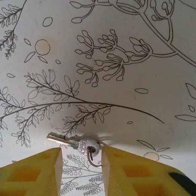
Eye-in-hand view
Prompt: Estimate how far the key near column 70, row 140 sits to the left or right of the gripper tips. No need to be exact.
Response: Measured sideways from the fingers, the position of the key near column 70, row 140 is 7 millimeters to the left.

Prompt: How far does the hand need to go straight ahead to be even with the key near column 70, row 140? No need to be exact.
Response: The along-axis distance from the fingertips to the key near column 70, row 140 works out to 16 millimeters.

